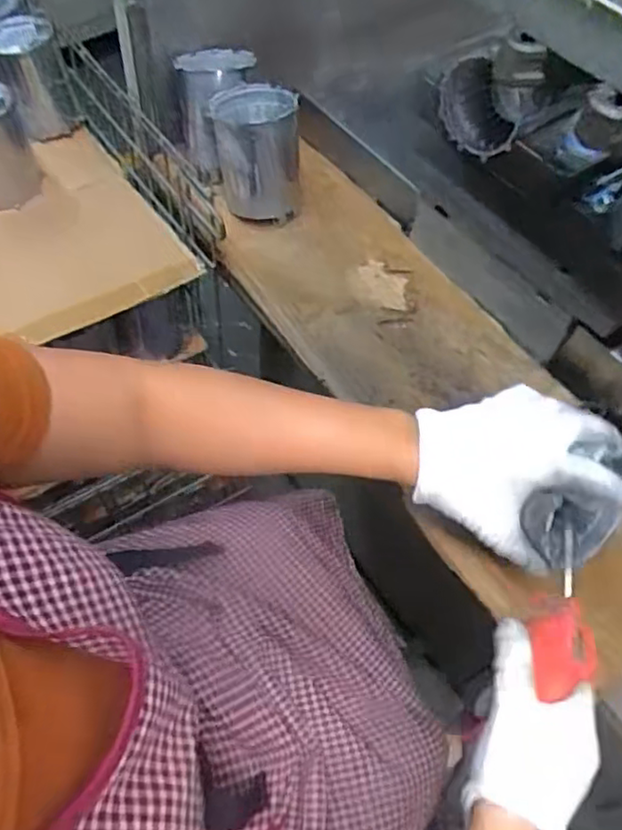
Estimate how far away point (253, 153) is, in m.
0.695
